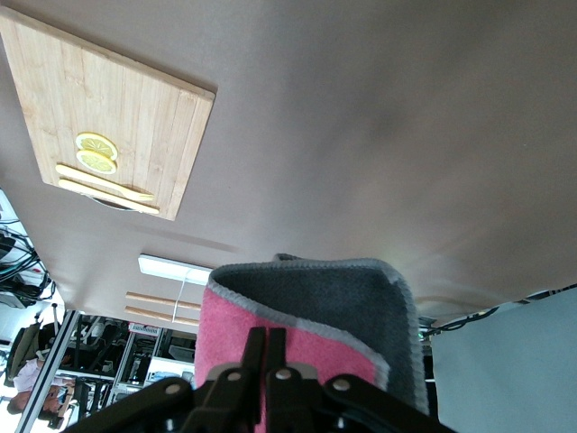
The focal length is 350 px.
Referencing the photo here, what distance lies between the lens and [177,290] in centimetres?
105.7

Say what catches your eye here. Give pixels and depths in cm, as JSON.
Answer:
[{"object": "cloth", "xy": [311, 328], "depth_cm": 16.2}]

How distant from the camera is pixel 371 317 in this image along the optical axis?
196mm

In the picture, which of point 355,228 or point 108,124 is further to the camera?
point 355,228

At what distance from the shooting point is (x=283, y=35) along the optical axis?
36.8 cm

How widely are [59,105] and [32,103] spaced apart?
38 mm

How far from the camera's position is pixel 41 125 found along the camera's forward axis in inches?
19.68

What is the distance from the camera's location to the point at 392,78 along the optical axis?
1.295 feet

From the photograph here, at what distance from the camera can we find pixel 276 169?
21.54 inches

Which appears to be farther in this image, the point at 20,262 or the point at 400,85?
the point at 20,262

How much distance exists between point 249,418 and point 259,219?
0.561m

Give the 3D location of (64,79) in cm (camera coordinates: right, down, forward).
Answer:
(-28.0, -17.1, 42.7)

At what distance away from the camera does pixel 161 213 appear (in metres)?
0.665

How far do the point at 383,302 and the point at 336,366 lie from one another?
5.2 cm

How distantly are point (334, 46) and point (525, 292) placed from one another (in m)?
0.786

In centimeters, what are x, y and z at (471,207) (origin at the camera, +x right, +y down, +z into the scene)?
(30.0, -1.7, 57.8)

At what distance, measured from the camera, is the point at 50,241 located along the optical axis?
0.864m

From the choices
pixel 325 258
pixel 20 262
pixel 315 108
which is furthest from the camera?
pixel 20 262
